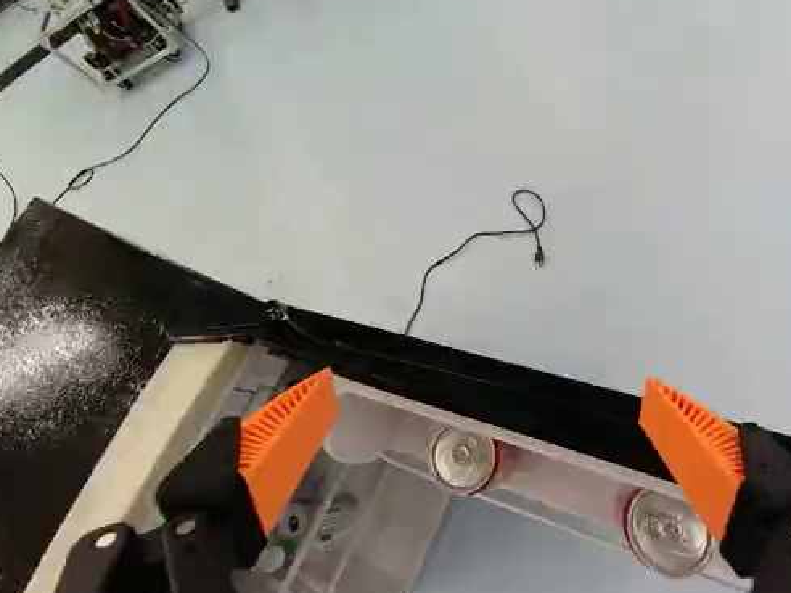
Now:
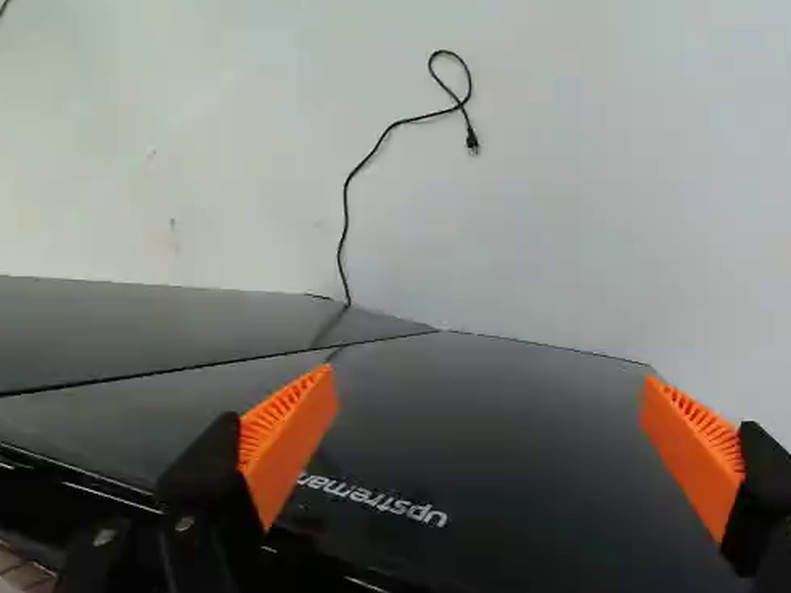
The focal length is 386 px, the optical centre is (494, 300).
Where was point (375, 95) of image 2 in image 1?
[467, 211]
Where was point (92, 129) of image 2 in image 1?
[227, 196]
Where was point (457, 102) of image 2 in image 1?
[531, 226]
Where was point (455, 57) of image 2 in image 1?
[535, 195]
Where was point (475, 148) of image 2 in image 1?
[541, 261]
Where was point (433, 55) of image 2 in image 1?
[517, 192]
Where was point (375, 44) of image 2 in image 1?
[474, 176]
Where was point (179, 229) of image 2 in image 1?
[274, 283]
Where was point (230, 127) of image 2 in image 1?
[343, 215]
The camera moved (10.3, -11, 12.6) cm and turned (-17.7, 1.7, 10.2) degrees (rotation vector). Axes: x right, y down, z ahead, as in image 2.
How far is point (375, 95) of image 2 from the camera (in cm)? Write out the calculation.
Match in image 1: (467, 211)
Lens distortion: small
Without the rotation = (467, 211) rotated by (17.7, -1.7, -10.2) degrees = (422, 80)
Disparity in x = 422 - 375 = 47 px
Pixels from centre = 422 - 494 = -72 px
Depth = (focal length * move right - pixels from centre * move ahead) / disparity = (386 * 10.3 - (-72) * 12.6) / 47 = (3975.8 - (-907.2)) / 47 = 4883 / 47 = 103.9 cm
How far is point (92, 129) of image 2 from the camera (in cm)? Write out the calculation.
Match in image 1: (227, 196)
Lens distortion: too large to triangulate
Estimated depth ~ 126.8 cm
